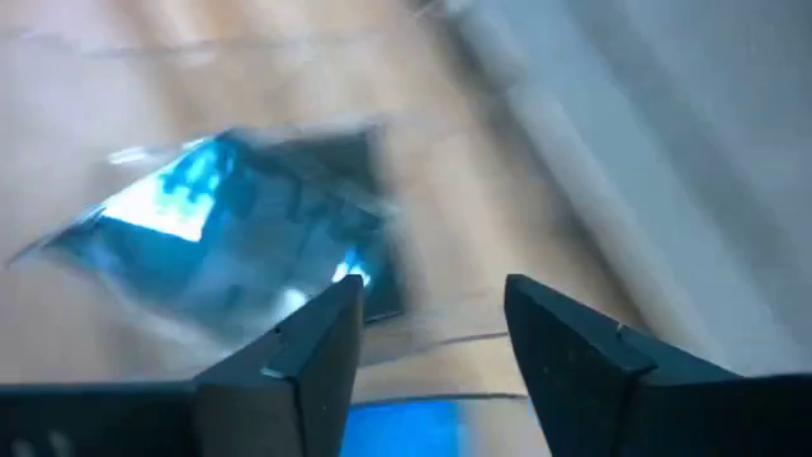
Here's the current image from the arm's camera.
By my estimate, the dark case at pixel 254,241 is 26.9 cm from the camera.
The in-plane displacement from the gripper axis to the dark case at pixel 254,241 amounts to 10.9 cm left and 4.6 cm down.
